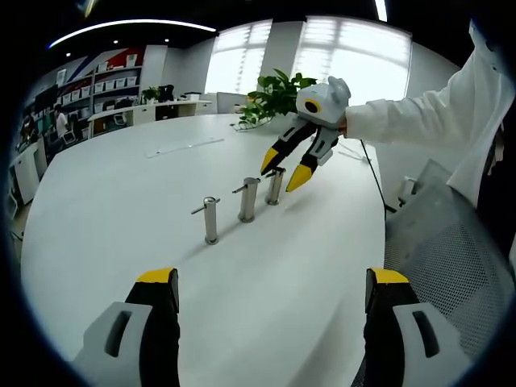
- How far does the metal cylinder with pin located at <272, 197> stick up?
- about 6.4 centimetres
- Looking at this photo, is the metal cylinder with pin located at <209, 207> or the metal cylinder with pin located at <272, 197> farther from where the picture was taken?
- the metal cylinder with pin located at <272, 197>
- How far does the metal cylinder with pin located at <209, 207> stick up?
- about 6.4 centimetres
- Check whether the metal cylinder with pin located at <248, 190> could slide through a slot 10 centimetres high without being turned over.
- yes
